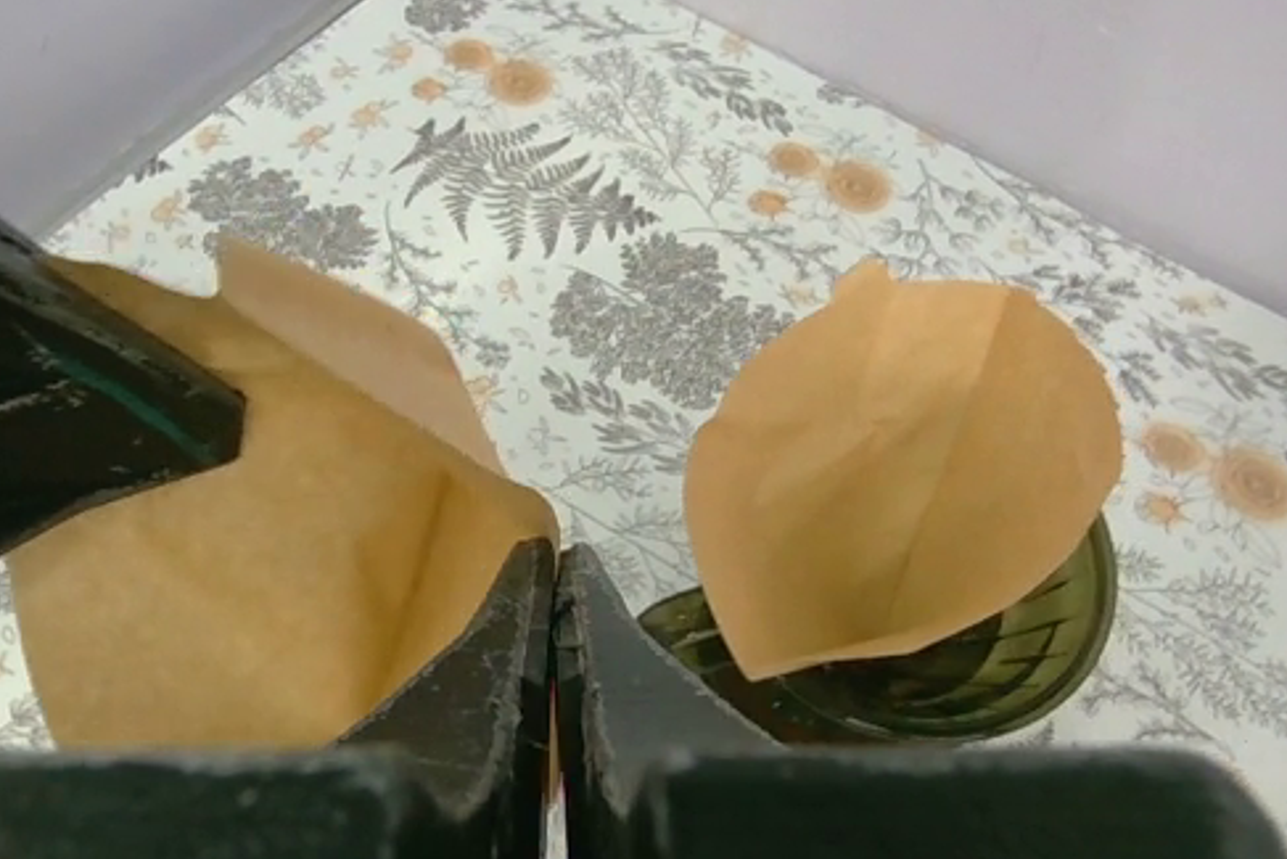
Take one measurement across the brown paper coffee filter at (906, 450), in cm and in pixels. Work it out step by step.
Actual span: about 10.7 cm
Opposite edges: (697, 555), (1092, 357)
Span in pixels = sqrt((1092 - 697)^2 + (555 - 357)^2) = 442 px
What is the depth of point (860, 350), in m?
0.278
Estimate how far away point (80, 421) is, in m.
0.147
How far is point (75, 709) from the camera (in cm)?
16.4
